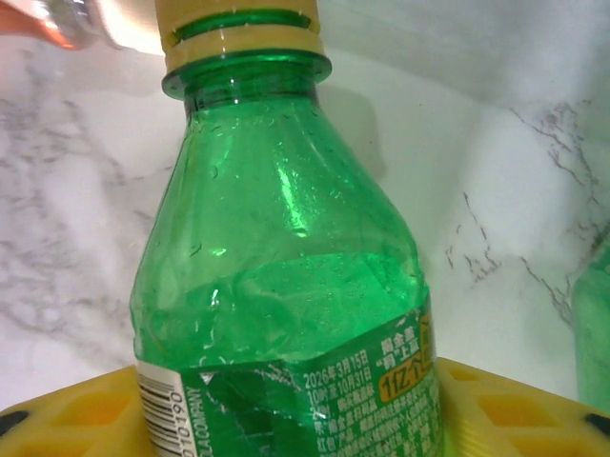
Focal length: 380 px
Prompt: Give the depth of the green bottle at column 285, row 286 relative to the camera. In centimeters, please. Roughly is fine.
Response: 6 cm.

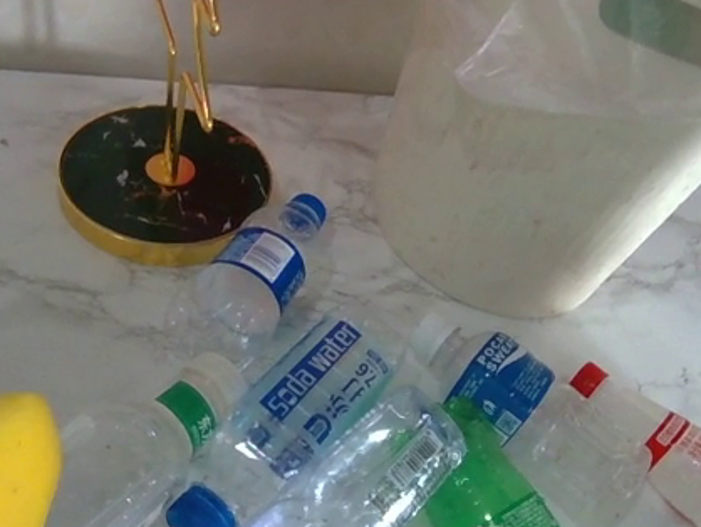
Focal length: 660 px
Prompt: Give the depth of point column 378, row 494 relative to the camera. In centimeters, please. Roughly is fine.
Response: 32 cm.

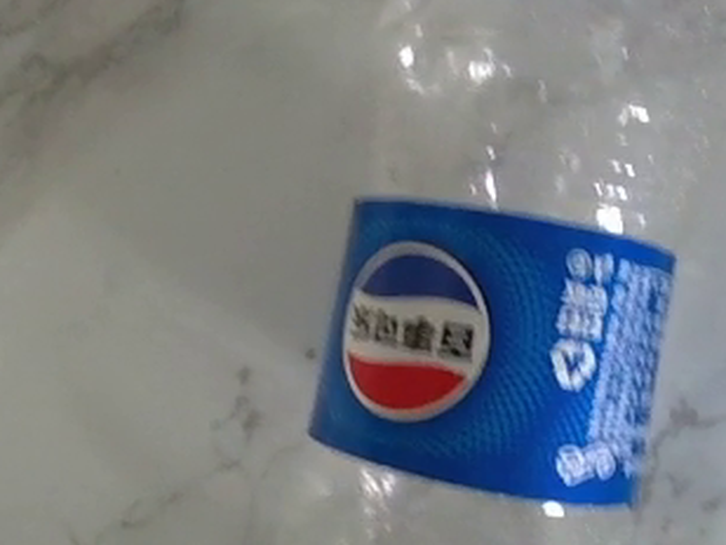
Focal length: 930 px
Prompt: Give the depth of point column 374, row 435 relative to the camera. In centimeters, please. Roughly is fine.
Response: 14 cm.

